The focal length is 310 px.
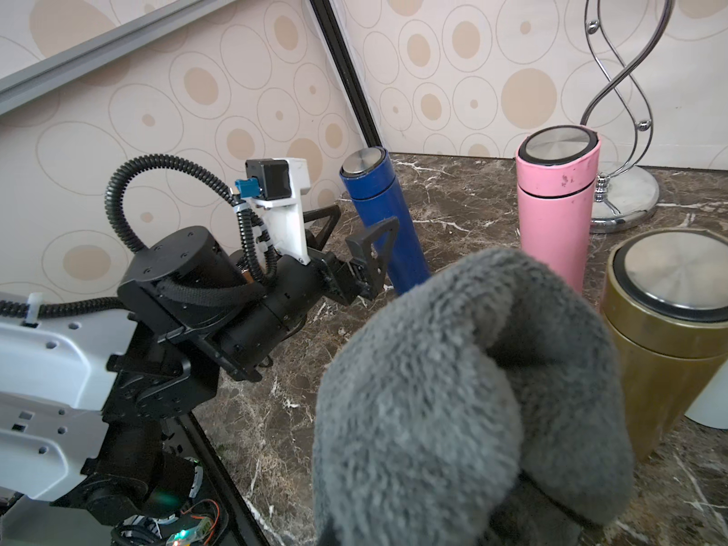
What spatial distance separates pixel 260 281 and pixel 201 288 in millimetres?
50

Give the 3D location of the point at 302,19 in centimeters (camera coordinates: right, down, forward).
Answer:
(-13.3, -52.7, 69.1)

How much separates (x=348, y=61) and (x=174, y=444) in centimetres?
81.8

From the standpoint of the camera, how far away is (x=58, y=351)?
8.53 inches

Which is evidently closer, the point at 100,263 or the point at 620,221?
the point at 620,221

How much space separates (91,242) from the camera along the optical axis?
558 millimetres

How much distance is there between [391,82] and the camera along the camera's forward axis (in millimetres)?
733

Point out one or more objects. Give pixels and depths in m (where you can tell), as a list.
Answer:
- gold thermos (684, 303): 0.131 m
- grey cloth (452, 378)

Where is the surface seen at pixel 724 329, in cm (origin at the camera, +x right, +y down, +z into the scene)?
(16.2, 2.4, 12.2)

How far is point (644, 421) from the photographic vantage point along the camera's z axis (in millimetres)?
194

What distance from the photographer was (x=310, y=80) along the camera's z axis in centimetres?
74.1

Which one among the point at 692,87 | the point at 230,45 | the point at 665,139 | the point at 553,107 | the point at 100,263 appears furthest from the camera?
the point at 230,45

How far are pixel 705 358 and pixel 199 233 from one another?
1.054 ft

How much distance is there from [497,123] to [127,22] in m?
0.657

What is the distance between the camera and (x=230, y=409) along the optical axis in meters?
0.502

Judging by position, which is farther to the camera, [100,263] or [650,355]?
[100,263]

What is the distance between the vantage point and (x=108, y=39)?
487 mm

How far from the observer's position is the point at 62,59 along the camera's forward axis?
18.26 inches
